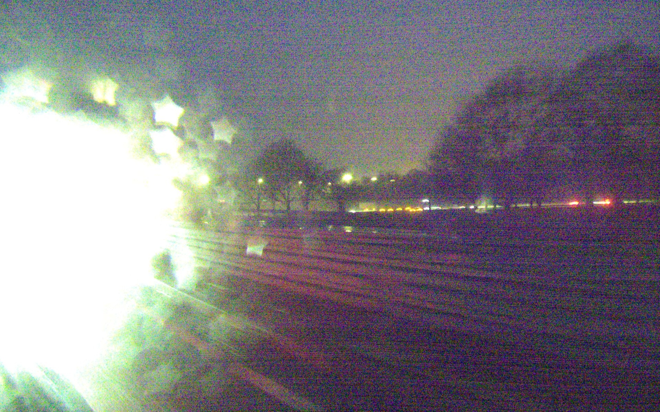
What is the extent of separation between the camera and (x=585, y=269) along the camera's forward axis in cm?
212

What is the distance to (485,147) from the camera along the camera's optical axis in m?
29.1

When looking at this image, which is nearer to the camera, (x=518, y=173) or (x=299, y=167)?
(x=518, y=173)

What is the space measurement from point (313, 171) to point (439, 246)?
6200cm

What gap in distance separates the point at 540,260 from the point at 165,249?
7.10 m

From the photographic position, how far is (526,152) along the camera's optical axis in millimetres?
25533

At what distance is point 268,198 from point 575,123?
40916 millimetres

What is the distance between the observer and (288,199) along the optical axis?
5730 centimetres

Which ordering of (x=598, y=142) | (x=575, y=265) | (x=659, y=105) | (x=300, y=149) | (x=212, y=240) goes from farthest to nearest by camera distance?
1. (x=300, y=149)
2. (x=598, y=142)
3. (x=659, y=105)
4. (x=212, y=240)
5. (x=575, y=265)

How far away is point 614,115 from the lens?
21.1 metres

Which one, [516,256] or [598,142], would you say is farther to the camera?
[598,142]

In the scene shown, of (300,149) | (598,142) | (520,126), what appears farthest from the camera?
(300,149)

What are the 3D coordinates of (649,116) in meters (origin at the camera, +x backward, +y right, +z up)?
(-20.32, 19.24, 5.09)

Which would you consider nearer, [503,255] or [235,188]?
[503,255]

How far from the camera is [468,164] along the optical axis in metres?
24.5

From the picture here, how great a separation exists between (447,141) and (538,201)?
2678 centimetres

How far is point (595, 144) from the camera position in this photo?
69.6 ft

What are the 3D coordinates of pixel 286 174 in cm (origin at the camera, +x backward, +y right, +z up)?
(-5869, -661, 511)

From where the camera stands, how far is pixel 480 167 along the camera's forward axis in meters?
26.5

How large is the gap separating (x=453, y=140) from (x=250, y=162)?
4436cm

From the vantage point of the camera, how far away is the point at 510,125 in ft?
75.3

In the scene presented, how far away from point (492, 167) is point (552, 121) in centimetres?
596

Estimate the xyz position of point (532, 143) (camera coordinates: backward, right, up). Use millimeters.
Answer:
(-25375, 15356, 4407)
